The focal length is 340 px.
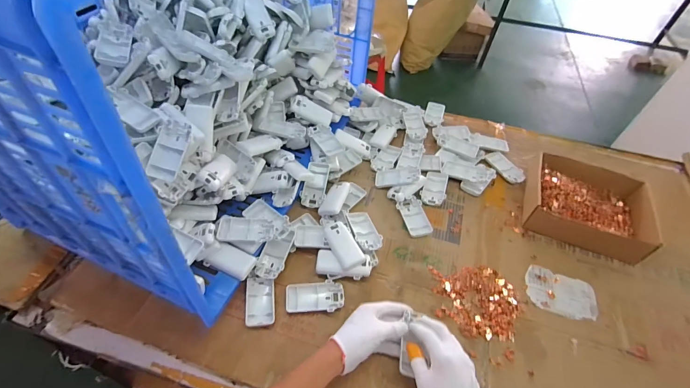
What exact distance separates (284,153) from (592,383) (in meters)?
0.627

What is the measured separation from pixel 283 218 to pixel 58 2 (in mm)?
457

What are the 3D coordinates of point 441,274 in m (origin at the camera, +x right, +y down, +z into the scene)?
(0.170, 0.142, 0.606)

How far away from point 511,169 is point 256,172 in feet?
1.802

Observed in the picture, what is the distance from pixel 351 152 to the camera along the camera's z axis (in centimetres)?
74.9

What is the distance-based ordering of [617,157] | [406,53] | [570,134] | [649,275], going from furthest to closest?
[406,53]
[570,134]
[617,157]
[649,275]

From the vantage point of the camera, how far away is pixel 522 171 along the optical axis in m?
0.769

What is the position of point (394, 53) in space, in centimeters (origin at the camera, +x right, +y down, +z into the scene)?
(29.7, -84.8, 210.0)

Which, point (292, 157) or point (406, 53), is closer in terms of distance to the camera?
point (292, 157)

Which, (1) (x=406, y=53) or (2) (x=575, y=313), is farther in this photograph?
(1) (x=406, y=53)

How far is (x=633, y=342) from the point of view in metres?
0.550

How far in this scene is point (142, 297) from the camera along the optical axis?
1.792 feet

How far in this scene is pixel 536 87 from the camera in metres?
2.059

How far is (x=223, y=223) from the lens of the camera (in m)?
0.587

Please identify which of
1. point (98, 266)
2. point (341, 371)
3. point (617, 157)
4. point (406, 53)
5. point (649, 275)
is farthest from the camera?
point (406, 53)

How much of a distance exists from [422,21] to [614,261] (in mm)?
1766

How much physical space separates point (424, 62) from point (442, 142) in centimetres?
148.8

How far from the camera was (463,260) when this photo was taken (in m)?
0.628

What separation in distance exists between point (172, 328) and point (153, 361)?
2.03 inches

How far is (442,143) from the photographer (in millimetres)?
808

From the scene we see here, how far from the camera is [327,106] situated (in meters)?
0.767

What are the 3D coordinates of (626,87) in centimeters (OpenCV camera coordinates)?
(159.1, -60.4, 200.4)

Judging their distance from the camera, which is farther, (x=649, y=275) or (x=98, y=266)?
(x=649, y=275)
